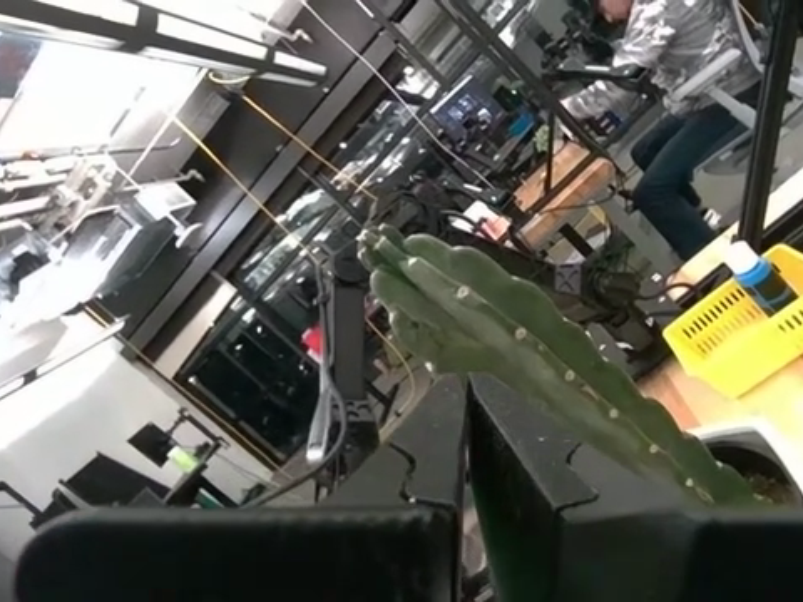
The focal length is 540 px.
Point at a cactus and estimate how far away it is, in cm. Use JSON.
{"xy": [477, 323], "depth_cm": 25.0}
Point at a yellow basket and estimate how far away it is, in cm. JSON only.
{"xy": [715, 335], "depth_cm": 60.9}
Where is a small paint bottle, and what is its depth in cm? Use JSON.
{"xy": [763, 285], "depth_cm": 53.6}
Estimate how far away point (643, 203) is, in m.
2.182
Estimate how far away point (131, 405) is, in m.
4.453
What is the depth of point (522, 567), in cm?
7.0
